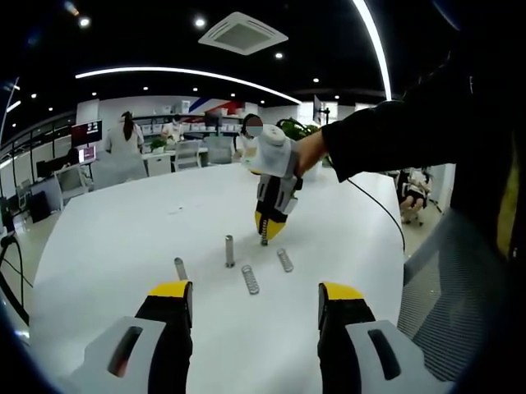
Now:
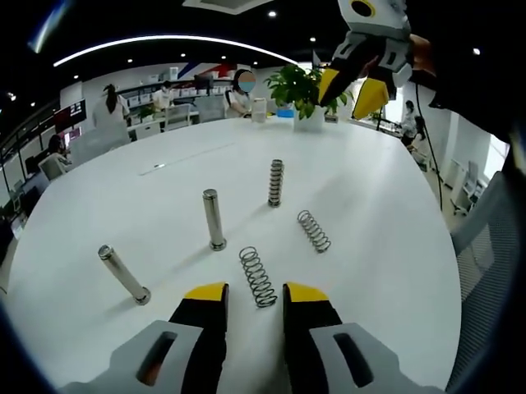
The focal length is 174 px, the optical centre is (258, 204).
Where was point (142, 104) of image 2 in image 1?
[154, 134]
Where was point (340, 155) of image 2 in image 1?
[323, 205]
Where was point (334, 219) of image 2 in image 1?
[301, 254]
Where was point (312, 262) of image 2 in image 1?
[282, 276]
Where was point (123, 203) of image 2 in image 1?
[160, 234]
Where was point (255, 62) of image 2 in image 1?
[262, 101]
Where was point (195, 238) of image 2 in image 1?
[216, 261]
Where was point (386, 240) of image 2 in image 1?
[335, 267]
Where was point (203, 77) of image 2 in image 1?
[213, 114]
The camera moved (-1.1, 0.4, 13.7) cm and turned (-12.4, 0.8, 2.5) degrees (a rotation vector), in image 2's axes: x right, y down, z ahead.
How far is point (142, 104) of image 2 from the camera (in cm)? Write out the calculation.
Match in image 1: (154, 134)
Lens distortion: too large to triangulate
Depth by eye ~ 338.4 cm
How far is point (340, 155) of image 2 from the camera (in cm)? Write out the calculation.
Match in image 1: (323, 205)
Lens distortion: too large to triangulate
Depth by eye ~ 42.3 cm
